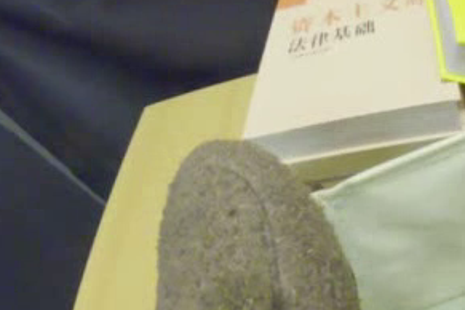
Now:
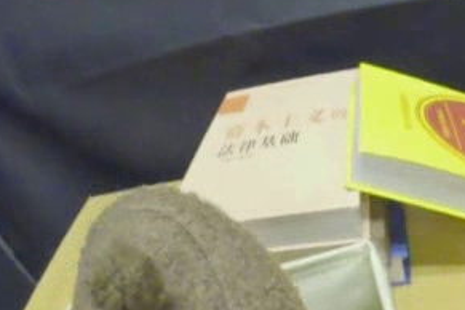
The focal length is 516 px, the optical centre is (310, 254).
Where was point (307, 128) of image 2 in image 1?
[382, 17]
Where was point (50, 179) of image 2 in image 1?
[102, 94]
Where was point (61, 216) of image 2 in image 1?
[119, 130]
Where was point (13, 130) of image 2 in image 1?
[54, 54]
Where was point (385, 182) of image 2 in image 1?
out of view
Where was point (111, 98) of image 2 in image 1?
[155, 6]
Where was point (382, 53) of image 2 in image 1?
out of view
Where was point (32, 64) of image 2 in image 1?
out of view
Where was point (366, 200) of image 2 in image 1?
out of view
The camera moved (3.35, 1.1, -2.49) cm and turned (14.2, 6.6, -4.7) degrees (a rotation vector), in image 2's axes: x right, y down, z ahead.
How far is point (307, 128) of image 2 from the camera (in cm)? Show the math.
In image 1: (382, 17)
Lens distortion: too large to triangulate
Depth ≈ 48.9 cm
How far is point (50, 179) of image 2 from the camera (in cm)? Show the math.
In image 1: (102, 94)
Lens distortion: too large to triangulate
Depth ≈ 80.4 cm
